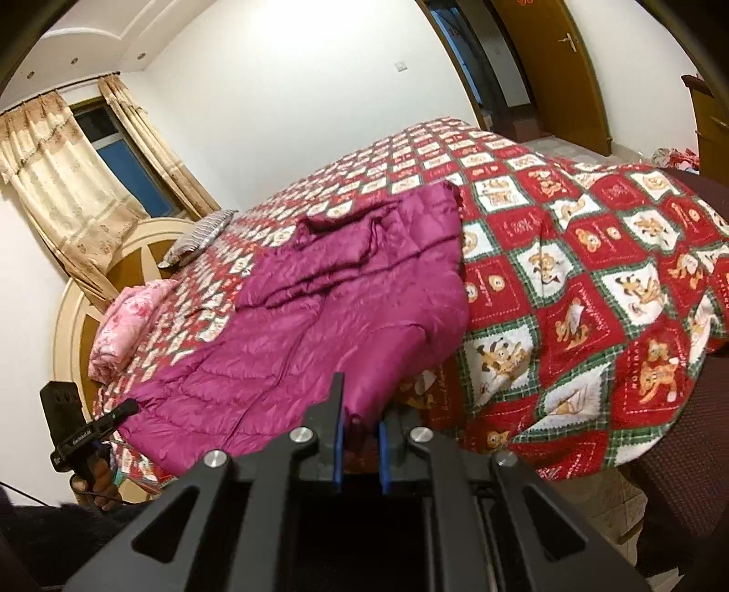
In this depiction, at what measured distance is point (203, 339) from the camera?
55.4 centimetres

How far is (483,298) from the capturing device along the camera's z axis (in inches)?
11.01

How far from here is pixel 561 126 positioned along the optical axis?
5.366 feet

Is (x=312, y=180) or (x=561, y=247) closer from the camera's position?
(x=561, y=247)

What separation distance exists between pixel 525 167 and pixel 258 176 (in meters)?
2.437

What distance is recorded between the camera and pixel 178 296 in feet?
3.400

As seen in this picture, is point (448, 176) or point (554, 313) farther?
point (448, 176)

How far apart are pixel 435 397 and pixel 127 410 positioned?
1.102ft

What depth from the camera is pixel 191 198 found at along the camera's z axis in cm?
184.7

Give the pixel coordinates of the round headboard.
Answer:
(83, 295)

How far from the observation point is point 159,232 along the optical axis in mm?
1566

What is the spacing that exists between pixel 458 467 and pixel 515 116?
457.2 centimetres

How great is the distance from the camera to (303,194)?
1132 millimetres

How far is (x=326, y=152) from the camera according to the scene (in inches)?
84.42

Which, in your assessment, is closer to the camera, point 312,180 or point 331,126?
point 312,180

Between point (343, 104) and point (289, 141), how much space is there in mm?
574

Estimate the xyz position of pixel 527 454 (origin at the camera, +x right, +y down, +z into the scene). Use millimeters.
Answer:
(132, 111, 165)

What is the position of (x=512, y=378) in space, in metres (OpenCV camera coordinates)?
(0.143, 0.063, 0.222)
